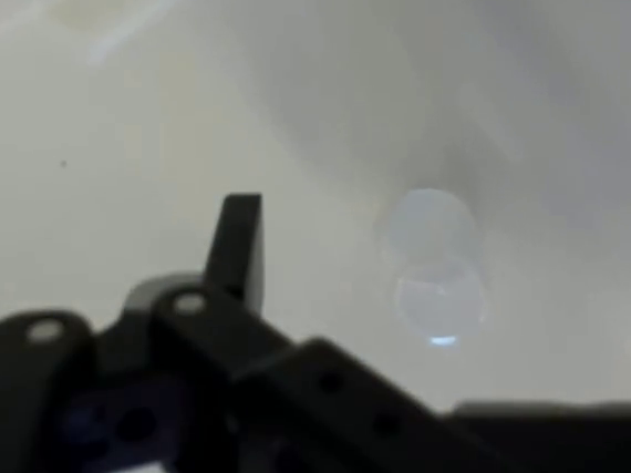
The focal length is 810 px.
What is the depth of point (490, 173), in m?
0.193
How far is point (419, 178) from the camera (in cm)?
19.4
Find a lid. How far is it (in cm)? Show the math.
Location: (434, 266)
Edges: (393, 270), (478, 262)
Size in the image = sqrt((478 - 393)**2 + (270 - 262)**2) = 85 px
Physical size ~ 2.1 cm
Depth = focal length * physical size / size in the image = 810 * 2.1 / 85 = 20.0 cm
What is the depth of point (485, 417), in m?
0.097
